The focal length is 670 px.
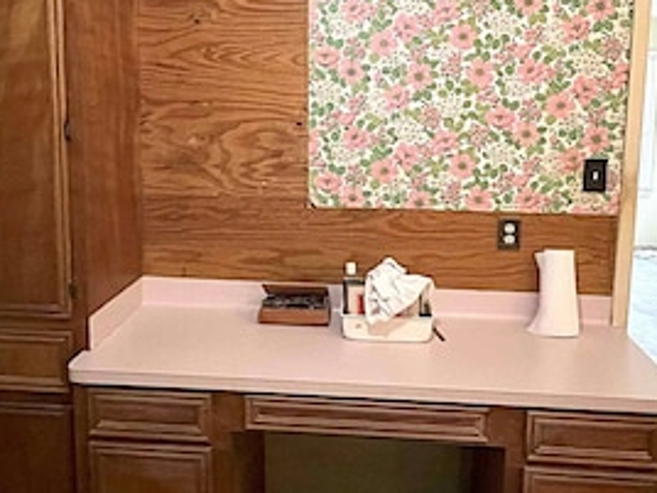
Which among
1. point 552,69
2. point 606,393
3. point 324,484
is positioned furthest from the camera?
point 324,484

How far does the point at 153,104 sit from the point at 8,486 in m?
1.28

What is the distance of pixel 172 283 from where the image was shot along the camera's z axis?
2.48 metres

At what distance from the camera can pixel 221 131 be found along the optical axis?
2.34 m

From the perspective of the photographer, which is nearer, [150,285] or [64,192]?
[64,192]

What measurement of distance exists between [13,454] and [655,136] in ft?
21.0

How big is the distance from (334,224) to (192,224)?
51 cm

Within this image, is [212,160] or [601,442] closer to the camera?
[601,442]

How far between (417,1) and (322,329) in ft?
3.72

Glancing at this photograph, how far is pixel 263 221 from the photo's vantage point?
2404 millimetres

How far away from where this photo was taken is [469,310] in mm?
2368

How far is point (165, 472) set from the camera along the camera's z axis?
1.99 m

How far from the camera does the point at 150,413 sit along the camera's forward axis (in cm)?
196

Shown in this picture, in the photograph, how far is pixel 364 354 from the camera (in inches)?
80.5

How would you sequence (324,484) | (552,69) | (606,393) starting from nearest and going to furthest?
(606,393) → (552,69) → (324,484)

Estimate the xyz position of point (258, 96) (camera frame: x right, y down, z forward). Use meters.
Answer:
(-0.24, -0.53, 2.30)

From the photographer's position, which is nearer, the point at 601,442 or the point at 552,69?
the point at 601,442

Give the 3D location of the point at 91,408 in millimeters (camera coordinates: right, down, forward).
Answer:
(-663, 440, 1980)

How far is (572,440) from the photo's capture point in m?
1.84

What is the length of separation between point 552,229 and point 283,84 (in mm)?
1048

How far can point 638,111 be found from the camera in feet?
7.16

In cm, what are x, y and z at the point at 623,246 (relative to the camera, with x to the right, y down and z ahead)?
(99, -1, 226)

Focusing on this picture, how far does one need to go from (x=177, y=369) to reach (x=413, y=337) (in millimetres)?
713
